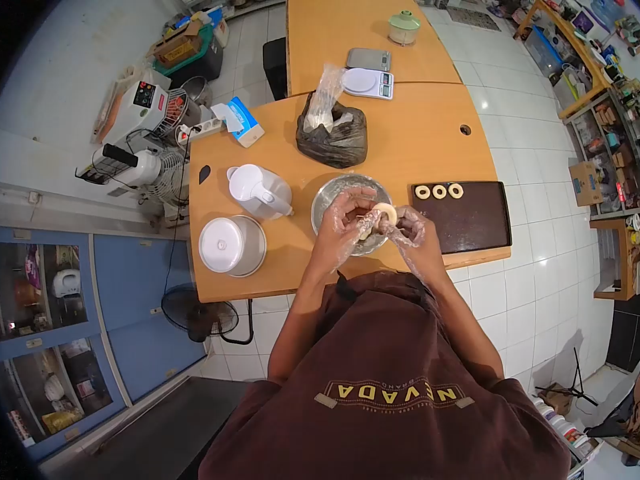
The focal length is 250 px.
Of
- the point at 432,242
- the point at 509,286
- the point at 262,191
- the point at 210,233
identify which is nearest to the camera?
the point at 432,242

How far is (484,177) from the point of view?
0.72 meters

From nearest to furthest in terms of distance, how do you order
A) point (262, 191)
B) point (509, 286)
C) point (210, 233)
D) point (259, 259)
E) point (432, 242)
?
point (432, 242) < point (262, 191) < point (210, 233) < point (259, 259) < point (509, 286)

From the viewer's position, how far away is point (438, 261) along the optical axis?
1.137ft

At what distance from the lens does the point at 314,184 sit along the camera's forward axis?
814 millimetres

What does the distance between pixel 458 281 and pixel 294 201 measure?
1.15 meters

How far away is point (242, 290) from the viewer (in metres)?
0.83

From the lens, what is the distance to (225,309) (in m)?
1.41

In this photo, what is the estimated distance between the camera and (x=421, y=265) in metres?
0.34

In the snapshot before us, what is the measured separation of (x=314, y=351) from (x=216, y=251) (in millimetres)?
508

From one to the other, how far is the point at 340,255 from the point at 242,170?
0.42 meters

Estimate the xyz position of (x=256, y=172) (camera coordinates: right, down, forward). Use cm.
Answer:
(-17.2, -17.7, 62.4)

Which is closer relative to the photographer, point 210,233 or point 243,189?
point 243,189

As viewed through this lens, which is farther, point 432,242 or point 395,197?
point 395,197

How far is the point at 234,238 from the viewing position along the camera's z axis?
2.302 ft

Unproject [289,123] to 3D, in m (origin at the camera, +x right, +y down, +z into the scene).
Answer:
(-0.120, -0.432, 0.836)

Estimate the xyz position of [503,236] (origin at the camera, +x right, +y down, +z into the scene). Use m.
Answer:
(0.644, -0.019, 0.694)

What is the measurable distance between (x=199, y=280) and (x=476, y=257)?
1.01m

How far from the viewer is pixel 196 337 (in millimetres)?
1187

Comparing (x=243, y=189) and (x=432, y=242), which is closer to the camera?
(x=432, y=242)

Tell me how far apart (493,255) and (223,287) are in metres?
0.97

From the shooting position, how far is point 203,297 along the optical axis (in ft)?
2.84

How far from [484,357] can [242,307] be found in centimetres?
148.5
